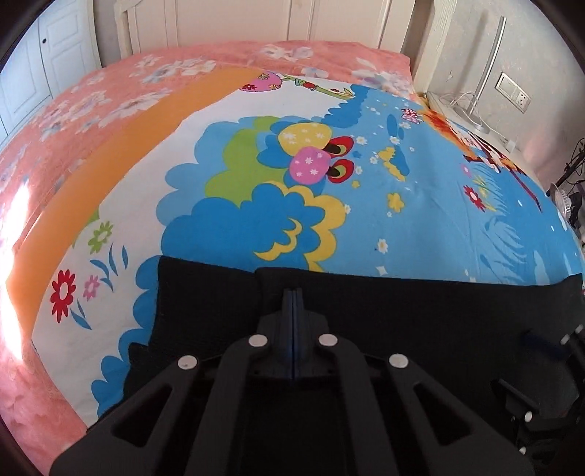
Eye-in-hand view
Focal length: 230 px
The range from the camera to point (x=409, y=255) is 0.161 meters.
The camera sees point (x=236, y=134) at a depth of 0.221 meters.
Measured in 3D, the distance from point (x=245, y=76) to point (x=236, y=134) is 0.219 meters.
